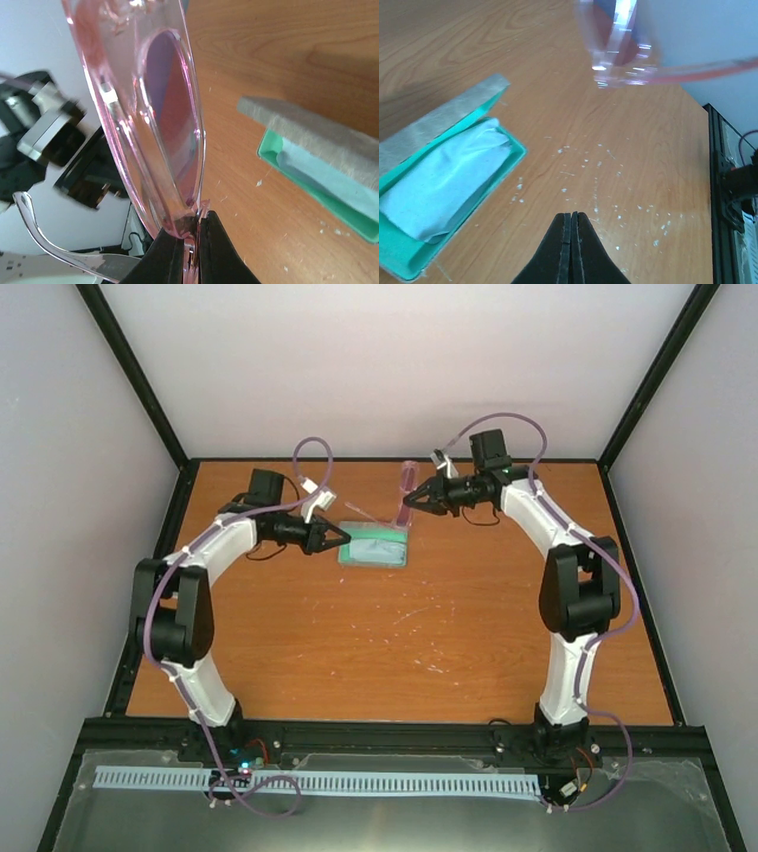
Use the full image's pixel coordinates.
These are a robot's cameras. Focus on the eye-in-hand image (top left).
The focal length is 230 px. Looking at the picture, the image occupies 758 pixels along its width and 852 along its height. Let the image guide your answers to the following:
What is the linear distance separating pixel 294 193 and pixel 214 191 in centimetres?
16.7

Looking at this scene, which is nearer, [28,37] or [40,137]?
[40,137]

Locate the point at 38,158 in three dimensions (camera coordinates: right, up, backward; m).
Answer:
(-0.127, -0.015, -0.194)

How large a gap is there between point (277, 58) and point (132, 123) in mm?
312

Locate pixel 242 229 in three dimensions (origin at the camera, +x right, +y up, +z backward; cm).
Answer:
(8.0, -13.5, -35.0)

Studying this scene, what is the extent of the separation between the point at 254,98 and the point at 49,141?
20.4 centimetres

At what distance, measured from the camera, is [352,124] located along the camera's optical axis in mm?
230

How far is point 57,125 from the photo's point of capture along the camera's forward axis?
0.642 feet

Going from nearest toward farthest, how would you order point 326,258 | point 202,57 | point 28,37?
point 326,258 → point 202,57 → point 28,37

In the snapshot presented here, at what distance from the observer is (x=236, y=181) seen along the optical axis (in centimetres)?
37.2

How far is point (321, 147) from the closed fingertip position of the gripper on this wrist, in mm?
125

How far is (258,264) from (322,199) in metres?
0.143

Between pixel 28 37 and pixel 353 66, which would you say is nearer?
pixel 353 66

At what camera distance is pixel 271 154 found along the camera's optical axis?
30.6 centimetres

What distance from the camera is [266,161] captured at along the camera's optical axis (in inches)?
11.87

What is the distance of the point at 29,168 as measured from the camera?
0.285 m

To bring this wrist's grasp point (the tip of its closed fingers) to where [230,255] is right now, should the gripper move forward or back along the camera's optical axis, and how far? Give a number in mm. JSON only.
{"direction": "back", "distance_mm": 34}

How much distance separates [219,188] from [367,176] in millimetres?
278

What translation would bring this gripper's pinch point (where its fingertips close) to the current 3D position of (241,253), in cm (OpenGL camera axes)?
(7.7, -13.7, -25.1)

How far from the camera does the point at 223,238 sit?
71 mm

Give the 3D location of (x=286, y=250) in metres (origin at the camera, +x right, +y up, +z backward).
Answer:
(0.118, -0.134, -0.280)

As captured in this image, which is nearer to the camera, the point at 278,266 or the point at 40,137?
the point at 40,137

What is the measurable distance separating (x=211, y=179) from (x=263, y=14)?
0.287m

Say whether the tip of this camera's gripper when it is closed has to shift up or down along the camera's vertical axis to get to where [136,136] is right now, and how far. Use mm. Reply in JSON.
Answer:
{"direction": "up", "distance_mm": 34}

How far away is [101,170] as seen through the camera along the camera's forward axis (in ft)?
0.765

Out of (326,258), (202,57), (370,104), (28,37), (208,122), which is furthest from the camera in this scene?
(28,37)

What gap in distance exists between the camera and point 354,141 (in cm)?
17.7
